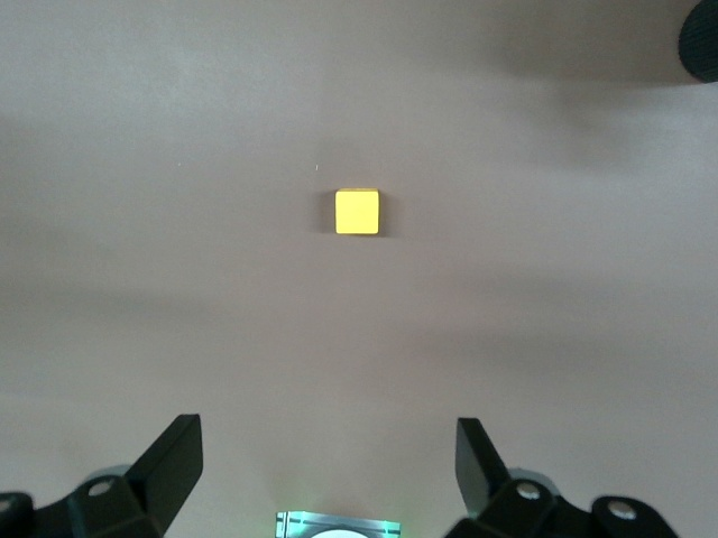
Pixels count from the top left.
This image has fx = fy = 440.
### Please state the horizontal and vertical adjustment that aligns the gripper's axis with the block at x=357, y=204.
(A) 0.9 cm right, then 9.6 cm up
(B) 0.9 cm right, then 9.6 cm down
A

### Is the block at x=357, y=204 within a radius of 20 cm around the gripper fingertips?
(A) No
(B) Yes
A

